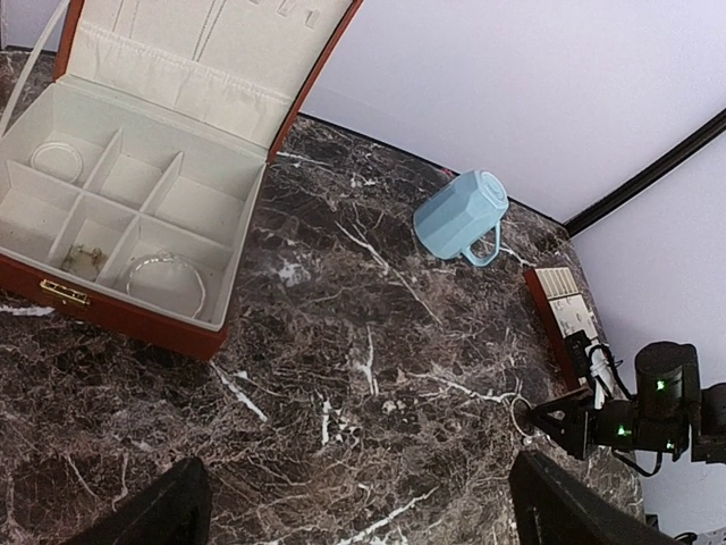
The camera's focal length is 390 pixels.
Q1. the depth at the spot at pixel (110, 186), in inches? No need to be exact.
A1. 12 inches or so.

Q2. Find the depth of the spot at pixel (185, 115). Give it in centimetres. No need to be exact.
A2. The depth is 31 centimetres.

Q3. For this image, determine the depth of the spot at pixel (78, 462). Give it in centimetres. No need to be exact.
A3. Estimated at 20 centimetres.

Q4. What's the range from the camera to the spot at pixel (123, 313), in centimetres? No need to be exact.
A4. The depth is 23 centimetres.

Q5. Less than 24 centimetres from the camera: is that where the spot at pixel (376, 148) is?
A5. no

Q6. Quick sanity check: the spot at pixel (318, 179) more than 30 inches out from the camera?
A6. no

